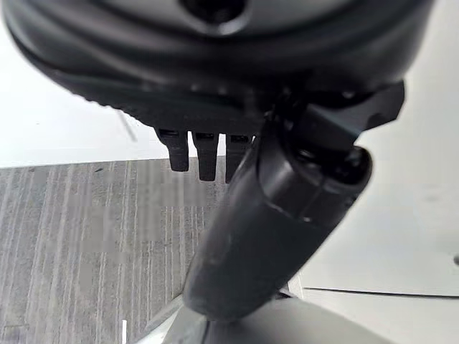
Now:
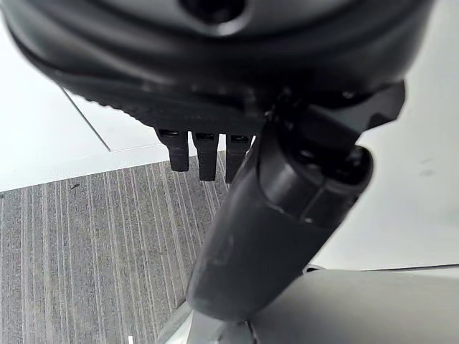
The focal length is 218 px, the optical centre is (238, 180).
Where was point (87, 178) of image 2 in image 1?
[110, 163]
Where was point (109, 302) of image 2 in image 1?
[110, 285]
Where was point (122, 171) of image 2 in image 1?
[143, 162]
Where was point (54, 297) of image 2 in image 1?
[61, 271]
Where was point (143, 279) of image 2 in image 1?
[145, 267]
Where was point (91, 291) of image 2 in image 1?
[96, 271]
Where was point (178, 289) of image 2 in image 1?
[176, 282]
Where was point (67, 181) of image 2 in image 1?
[93, 164]
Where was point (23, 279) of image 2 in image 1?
[36, 250]
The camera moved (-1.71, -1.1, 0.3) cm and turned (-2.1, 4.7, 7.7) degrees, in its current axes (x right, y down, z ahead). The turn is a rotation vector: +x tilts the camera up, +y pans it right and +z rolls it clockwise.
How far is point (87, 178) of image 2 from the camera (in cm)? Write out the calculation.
In image 1: (110, 163)
Lens distortion: small
Without the rotation = (110, 163) rotated by (2.1, -4.7, -7.7) degrees = (83, 173)
Shift in y = 173 - 178 = -5 px, too small to triangulate
Estimated depth ~ 69.8 cm
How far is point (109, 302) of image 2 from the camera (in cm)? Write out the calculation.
In image 1: (110, 285)
Lens distortion: small
Without the rotation = (110, 285) rotated by (2.1, -4.7, -7.7) degrees = (103, 298)
Shift in x = 103 - 109 = -6 px, too small to triangulate
Estimated depth ~ 58.3 cm
